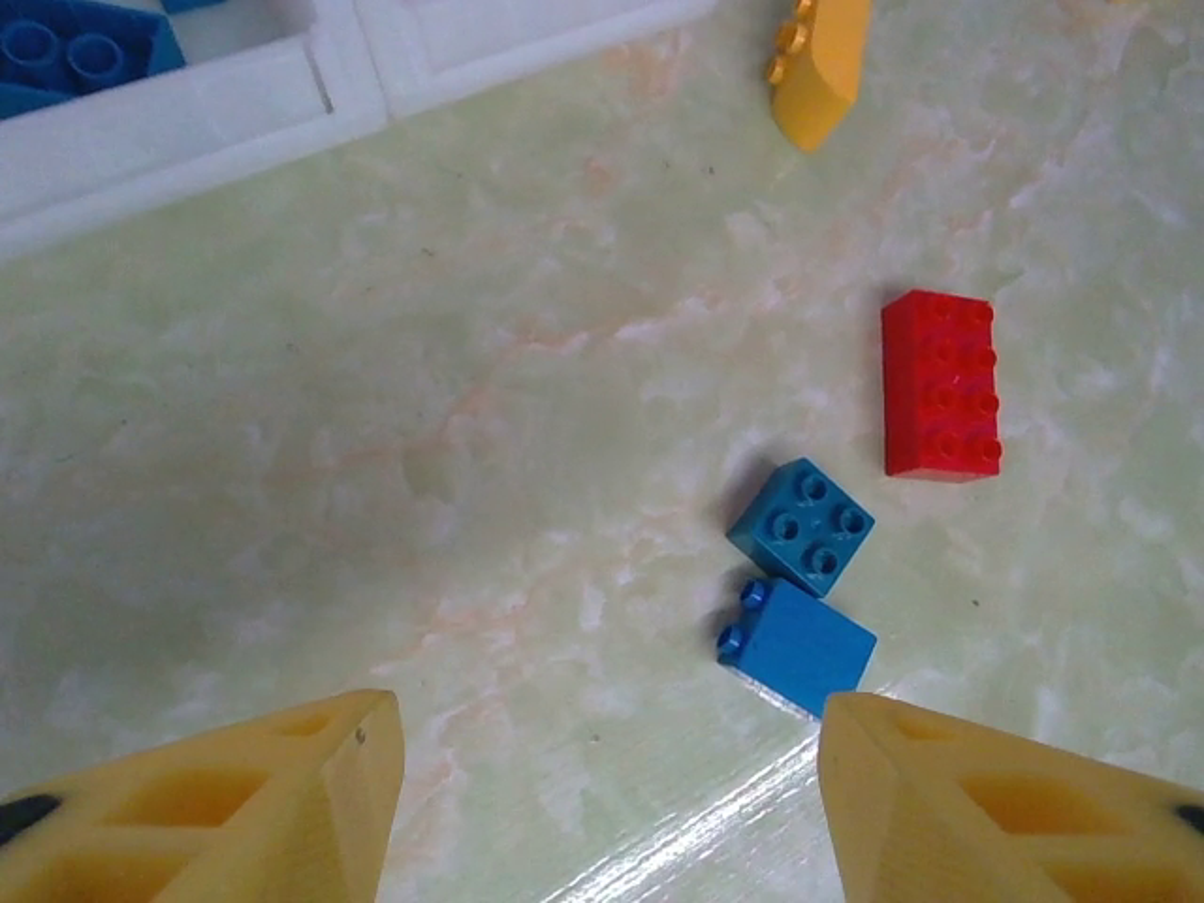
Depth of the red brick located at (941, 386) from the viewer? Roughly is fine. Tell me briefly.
The red brick located at (941, 386) lies at roughly 25cm from the camera.
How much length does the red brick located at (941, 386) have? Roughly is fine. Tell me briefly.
The true length of the red brick located at (941, 386), not its pixel size, is 7cm.
